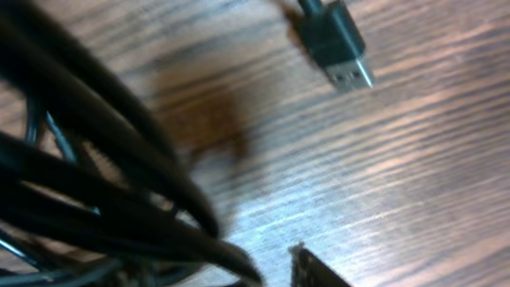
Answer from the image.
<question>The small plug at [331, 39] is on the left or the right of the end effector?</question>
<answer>right</answer>
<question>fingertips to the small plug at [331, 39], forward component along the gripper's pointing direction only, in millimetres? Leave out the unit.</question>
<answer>21</answer>
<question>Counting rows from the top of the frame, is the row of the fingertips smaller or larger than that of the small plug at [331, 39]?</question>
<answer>larger</answer>
